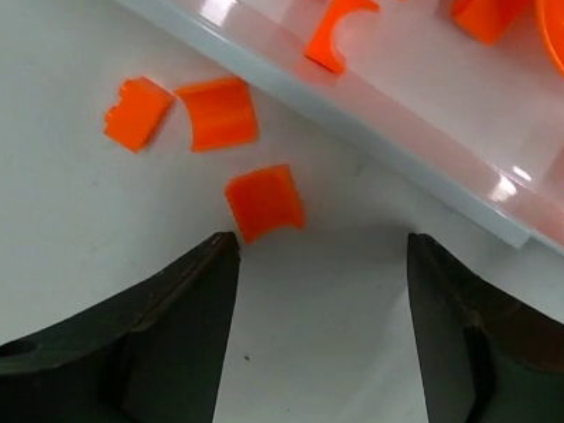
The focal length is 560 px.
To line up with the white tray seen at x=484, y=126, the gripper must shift right.
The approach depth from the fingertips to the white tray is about 0.5 in.
